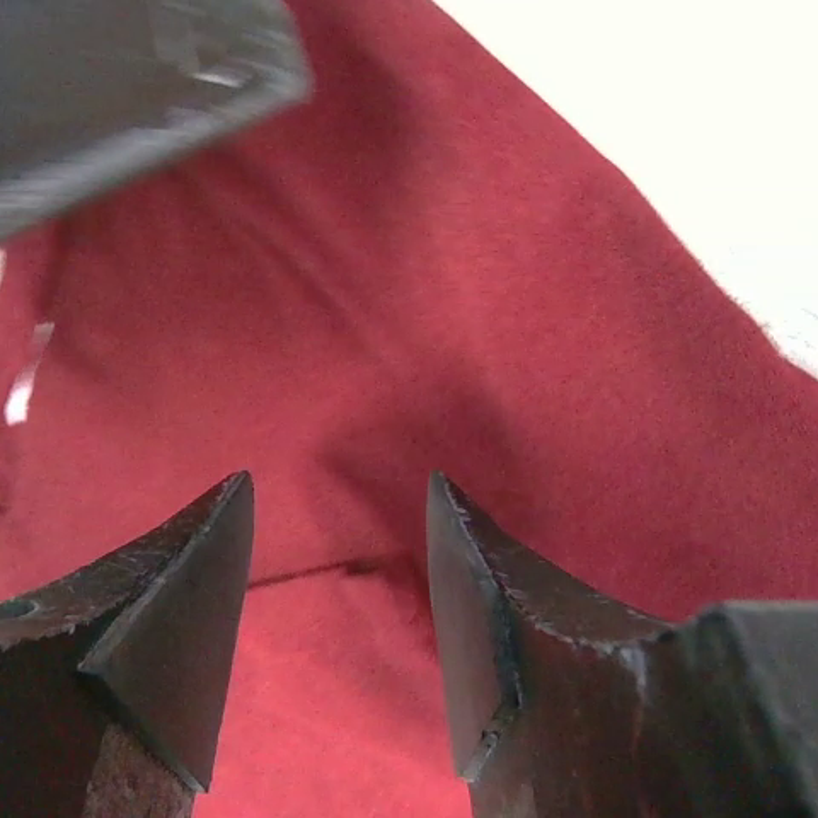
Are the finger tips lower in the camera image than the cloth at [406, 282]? Yes
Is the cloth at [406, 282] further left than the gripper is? No
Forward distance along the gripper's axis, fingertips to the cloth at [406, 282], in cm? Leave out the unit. 3.8
